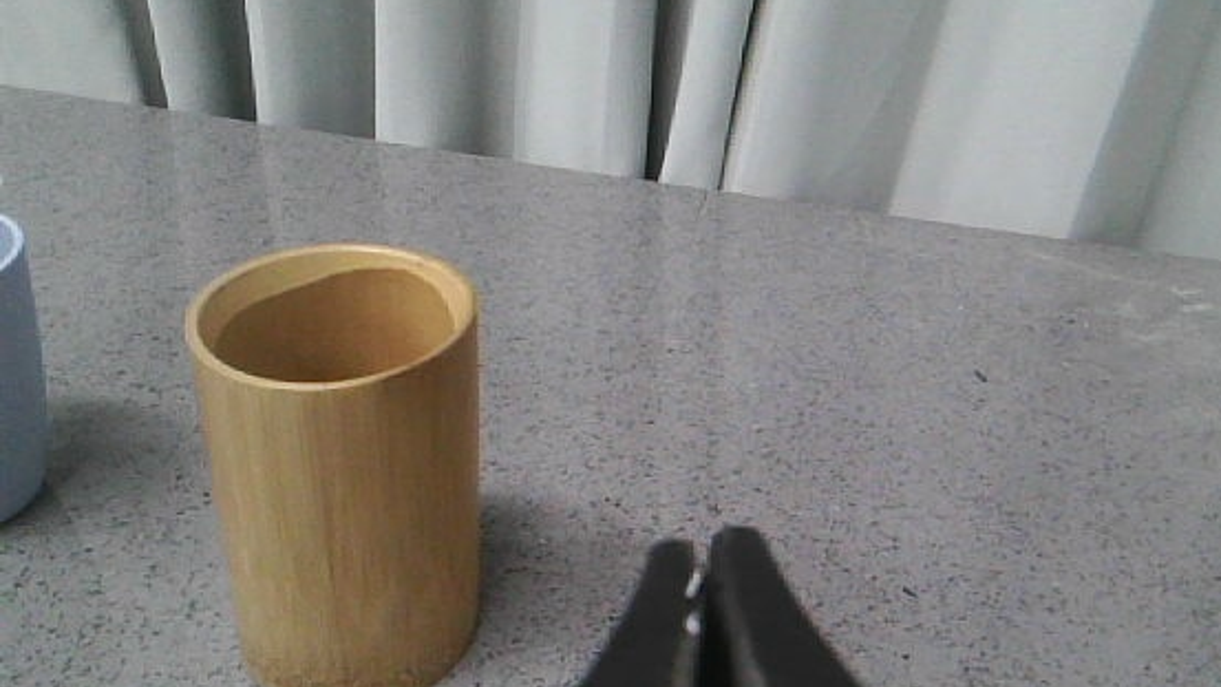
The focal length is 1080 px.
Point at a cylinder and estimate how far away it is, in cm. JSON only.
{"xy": [332, 350], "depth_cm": 36.0}
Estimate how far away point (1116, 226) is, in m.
0.745
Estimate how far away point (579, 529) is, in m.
0.435
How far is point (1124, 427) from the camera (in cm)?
53.8
